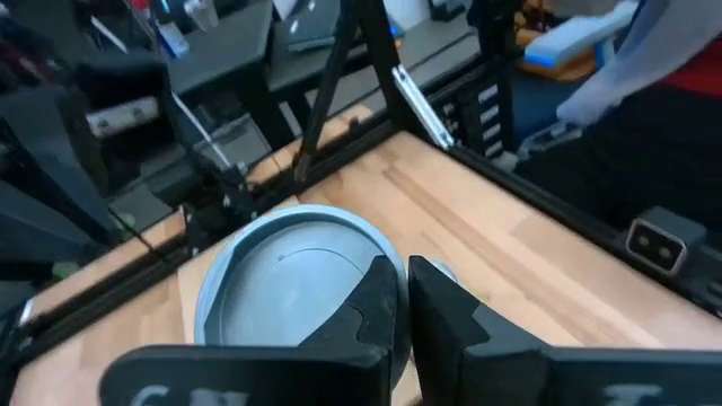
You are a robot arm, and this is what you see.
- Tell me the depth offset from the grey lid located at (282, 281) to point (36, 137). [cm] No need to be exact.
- 3 cm
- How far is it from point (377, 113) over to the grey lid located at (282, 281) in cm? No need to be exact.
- 62 cm
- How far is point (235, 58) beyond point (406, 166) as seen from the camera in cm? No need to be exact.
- 31 cm
